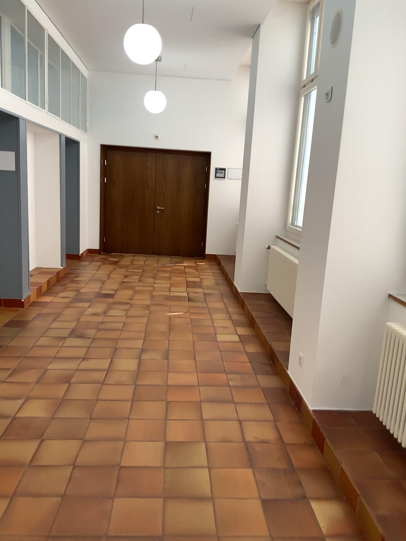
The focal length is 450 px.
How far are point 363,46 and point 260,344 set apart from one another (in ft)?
9.10

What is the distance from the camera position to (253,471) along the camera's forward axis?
2.51 meters

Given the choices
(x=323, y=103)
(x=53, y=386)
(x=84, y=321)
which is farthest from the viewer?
(x=84, y=321)

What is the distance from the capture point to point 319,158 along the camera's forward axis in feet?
9.97

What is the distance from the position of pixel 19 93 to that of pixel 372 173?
12.4 ft

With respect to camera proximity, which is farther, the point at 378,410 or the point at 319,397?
the point at 319,397

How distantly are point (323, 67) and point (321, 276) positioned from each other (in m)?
1.35

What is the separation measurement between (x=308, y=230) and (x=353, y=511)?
1.80 metres

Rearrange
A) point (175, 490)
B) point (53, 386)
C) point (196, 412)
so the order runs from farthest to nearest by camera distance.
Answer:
1. point (53, 386)
2. point (196, 412)
3. point (175, 490)

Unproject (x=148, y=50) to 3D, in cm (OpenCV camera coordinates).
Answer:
(-54, -212, 445)

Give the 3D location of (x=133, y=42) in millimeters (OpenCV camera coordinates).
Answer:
(-675, -2177, 4383)

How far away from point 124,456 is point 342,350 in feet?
5.08

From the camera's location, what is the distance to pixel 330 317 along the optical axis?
2.96 meters

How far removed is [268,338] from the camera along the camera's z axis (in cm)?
457

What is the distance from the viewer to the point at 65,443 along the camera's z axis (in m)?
2.66

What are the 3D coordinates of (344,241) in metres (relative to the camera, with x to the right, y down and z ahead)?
(0.91, -0.15, 2.87)

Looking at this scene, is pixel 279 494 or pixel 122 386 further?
pixel 122 386

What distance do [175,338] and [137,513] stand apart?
2.41m

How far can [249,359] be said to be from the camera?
13.5ft

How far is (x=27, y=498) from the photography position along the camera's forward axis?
220cm

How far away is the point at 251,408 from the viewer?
3219 millimetres

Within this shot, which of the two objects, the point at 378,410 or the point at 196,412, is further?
the point at 196,412

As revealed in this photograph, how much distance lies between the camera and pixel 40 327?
4.56m
